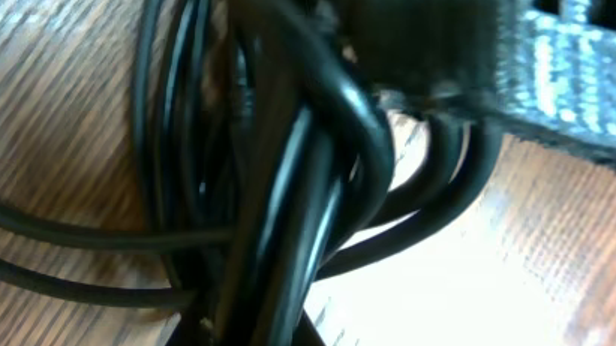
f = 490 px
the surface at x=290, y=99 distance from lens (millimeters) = 61
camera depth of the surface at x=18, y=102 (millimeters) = 107
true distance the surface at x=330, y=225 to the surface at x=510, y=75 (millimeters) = 30
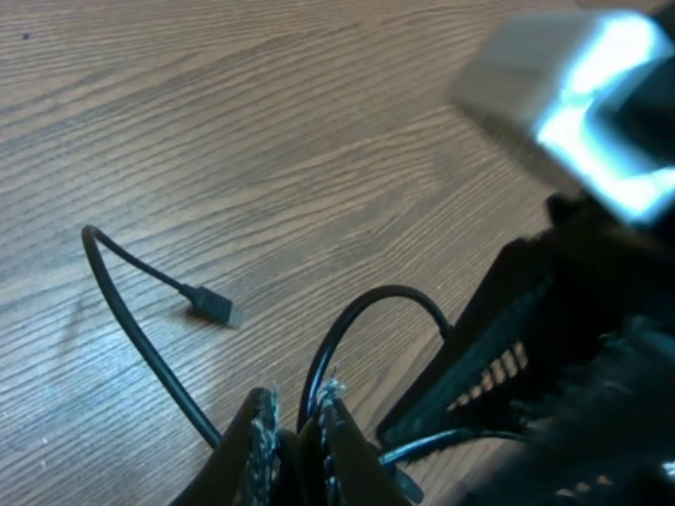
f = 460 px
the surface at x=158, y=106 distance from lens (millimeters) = 321
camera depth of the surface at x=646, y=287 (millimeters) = 115
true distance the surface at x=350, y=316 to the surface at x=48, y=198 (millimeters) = 207
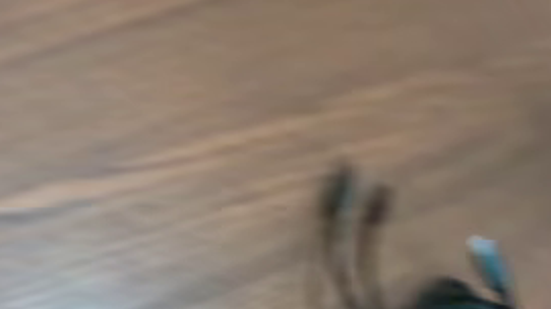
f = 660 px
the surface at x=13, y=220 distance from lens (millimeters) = 290
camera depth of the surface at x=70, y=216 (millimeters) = 303
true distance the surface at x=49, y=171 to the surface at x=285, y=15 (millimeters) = 207
